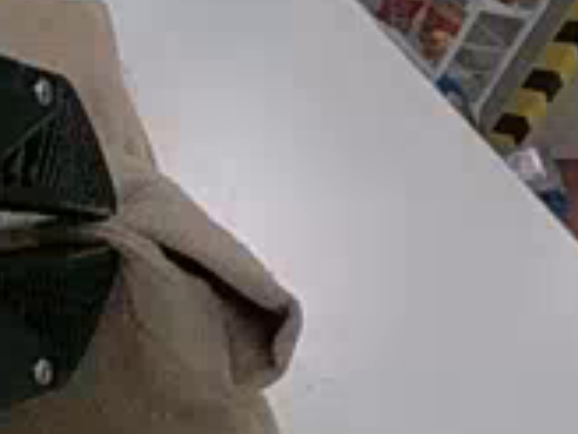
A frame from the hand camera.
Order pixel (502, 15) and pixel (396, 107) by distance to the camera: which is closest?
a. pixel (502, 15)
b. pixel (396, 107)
b. pixel (396, 107)

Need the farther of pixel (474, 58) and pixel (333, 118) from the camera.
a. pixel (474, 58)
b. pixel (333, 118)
a. pixel (474, 58)

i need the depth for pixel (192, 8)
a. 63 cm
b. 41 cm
a. 63 cm

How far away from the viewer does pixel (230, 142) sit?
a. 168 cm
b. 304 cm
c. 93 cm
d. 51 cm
d. 51 cm

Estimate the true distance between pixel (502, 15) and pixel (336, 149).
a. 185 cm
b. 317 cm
a. 185 cm

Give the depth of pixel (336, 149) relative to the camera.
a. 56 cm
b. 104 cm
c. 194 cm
a. 56 cm

